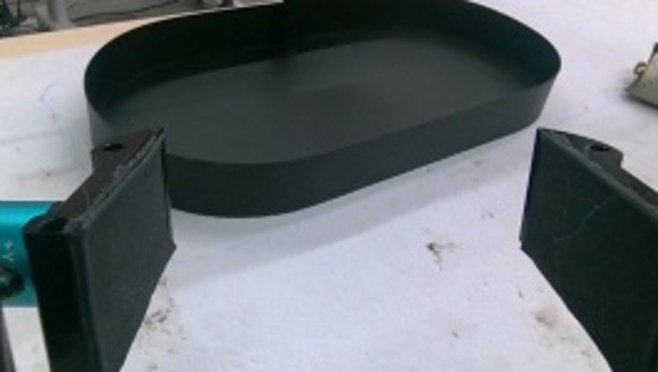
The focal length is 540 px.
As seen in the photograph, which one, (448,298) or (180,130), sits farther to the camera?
(180,130)

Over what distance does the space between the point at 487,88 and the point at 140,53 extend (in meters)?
0.230

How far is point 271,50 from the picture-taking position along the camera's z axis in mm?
367

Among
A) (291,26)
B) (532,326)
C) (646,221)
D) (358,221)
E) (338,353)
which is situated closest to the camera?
(646,221)

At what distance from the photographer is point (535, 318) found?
222 mm

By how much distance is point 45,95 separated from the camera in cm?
30.1

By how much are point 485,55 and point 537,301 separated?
0.227 metres

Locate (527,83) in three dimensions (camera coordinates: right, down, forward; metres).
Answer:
(0.136, -0.071, 0.375)

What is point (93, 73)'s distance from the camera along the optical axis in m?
0.280

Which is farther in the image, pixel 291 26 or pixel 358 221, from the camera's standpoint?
pixel 291 26

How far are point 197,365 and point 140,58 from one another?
0.202 m

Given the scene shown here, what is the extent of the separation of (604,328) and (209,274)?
15.7cm

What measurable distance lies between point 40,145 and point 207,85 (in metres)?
0.103

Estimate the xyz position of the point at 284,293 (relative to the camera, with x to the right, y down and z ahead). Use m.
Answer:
(-0.018, 0.042, 0.214)

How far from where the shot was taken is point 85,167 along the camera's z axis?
0.843 ft

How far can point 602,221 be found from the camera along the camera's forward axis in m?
0.088

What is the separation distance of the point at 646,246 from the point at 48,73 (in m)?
0.336

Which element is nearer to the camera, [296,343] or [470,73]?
[296,343]

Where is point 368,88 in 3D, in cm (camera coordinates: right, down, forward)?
(2.6, -6.4, 35.2)

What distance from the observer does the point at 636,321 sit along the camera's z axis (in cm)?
8.1

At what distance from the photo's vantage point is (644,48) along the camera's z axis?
481 millimetres

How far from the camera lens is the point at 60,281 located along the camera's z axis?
0.070 meters

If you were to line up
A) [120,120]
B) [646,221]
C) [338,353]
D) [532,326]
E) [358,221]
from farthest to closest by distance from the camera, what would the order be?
[120,120], [358,221], [532,326], [338,353], [646,221]
